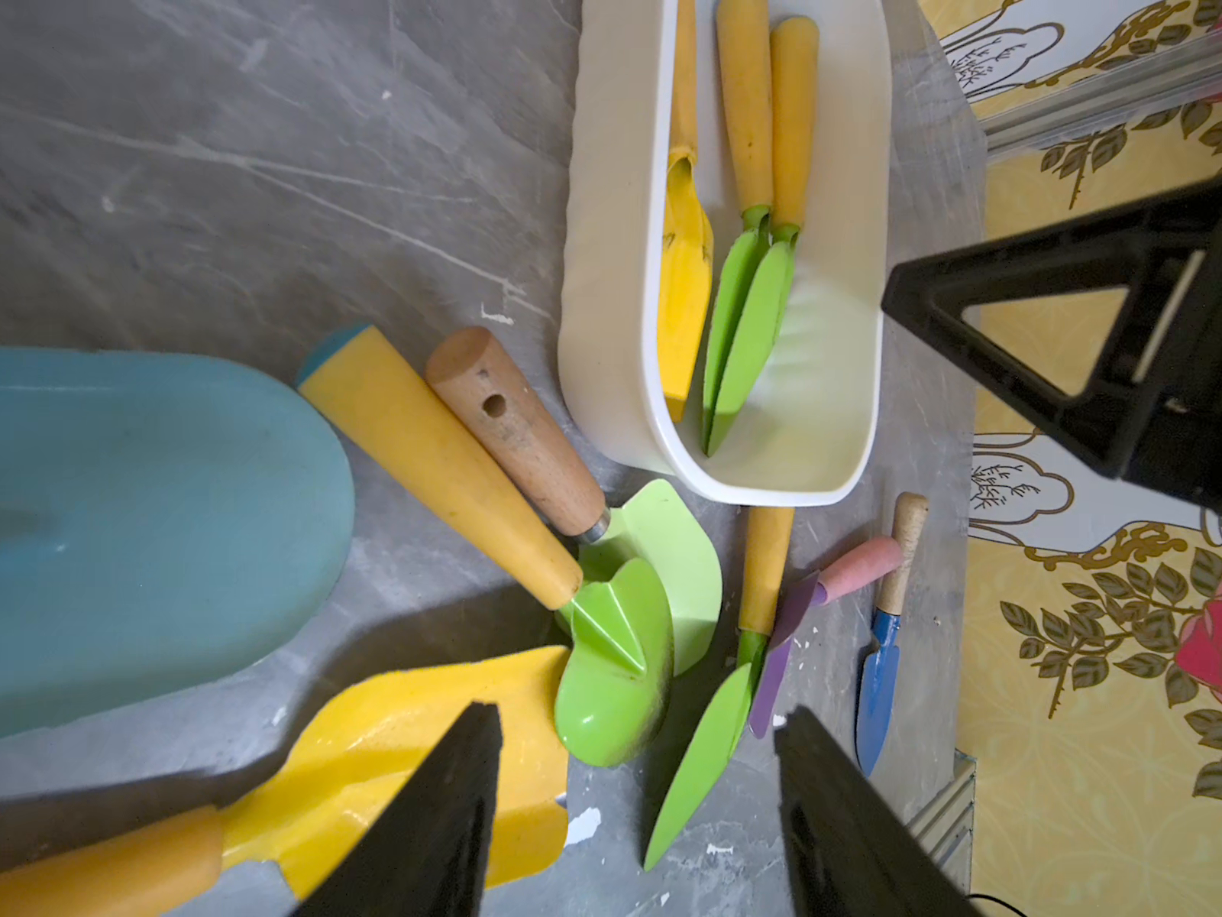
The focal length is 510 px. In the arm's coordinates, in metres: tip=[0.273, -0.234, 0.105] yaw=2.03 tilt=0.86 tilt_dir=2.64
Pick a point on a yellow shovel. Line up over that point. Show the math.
Yellow shovel: at (301, 819)
Spot straight below the gripper: (418, 606)
Offset right in the image ≈ -0.036 m
Offset up in the image ≈ -0.045 m
Image right, in the arm's axes = (cos(yaw), sin(yaw)) = (cos(2.03), sin(2.03)) = (-0.443, 0.896)
Image up, in the arm's axes = (-sin(yaw), cos(yaw)) = (-0.896, -0.443)
Move = offset right × image right + offset up × image up = -0.036 × (-0.443, 0.896) + (-0.045) × (-0.896, -0.443) = (0.056, -0.012) m
New position = tip + move = (0.273, -0.234) + (0.056, -0.012) = (0.329, -0.246) m
Distance to move = √(0.056² + (-0.012)²) = 0.057 m
Already lined up (within 0.02 m)? 0.057 ≥ 0.02, so no
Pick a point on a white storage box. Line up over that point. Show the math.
White storage box: at (790, 456)
Spot straight below the gripper: (418, 606)
Offset right in the image ≈ 0.176 m
Offset up in the image ≈ 0.041 m
Image right, in the arm's axes = (cos(yaw), sin(yaw)) = (cos(2.03), sin(2.03)) = (-0.443, 0.896)
Image up, in the arm's axes = (-sin(yaw), cos(yaw)) = (-0.896, -0.443)
Move = offset right × image right + offset up × image up = 0.176 × (-0.443, 0.896) + 0.041 × (-0.896, -0.443) = (-0.115, 0.140) m
New position = tip + move = (0.273, -0.234) + (-0.115, 0.140) = (0.158, -0.094) m
Distance to move = √((-0.115)² + 0.140²) = 0.181 m
Already lined up (within 0.02 m)? 0.181 ≥ 0.02, so no
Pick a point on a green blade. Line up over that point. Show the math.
Green blade: at (759, 322)
Spot straight below the gripper: (418, 606)
Offset right in the image ≈ 0.144 m
Offset up in the image ≈ 0.101 m
Image right, in the arm's axes = (cos(yaw), sin(yaw)) = (cos(2.03), sin(2.03)) = (-0.443, 0.896)
Image up, in the arm's axes = (-sin(yaw), cos(yaw)) = (-0.896, -0.443)
Move = offset right × image right + offset up × image up = 0.144 × (-0.443, 0.896) + 0.101 × (-0.896, -0.443) = (-0.154, 0.084) m
New position = tip + move = (0.273, -0.234) + (-0.154, 0.084) = (0.119, -0.150) m
Distance to move = √((-0.154)² + 0.084²) = 0.175 m
Already lined up (within 0.02 m)? 0.175 ≥ 0.02, so no
